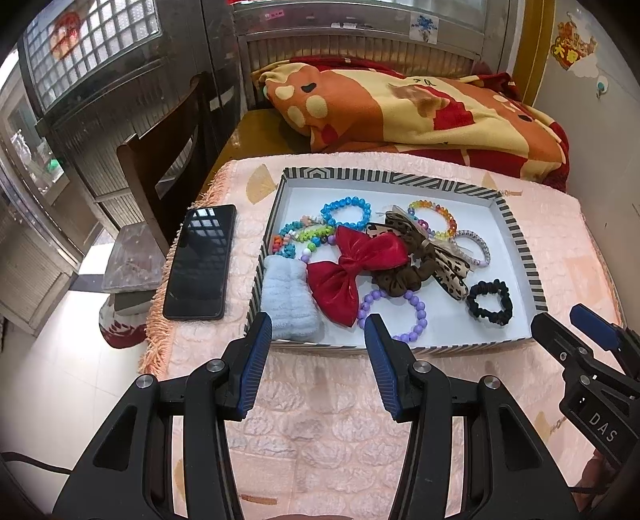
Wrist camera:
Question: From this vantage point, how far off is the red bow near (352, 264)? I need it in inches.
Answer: It's 9.4 in away.

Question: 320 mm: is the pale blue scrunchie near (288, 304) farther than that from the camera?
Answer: No

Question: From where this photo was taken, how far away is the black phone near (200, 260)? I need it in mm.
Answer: 271 mm.

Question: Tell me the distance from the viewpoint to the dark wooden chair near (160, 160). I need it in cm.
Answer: Around 32.8 cm.

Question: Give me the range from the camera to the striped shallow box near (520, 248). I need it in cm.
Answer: About 25.1 cm.

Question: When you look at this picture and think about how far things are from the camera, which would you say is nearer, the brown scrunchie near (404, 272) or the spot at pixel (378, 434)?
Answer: the spot at pixel (378, 434)

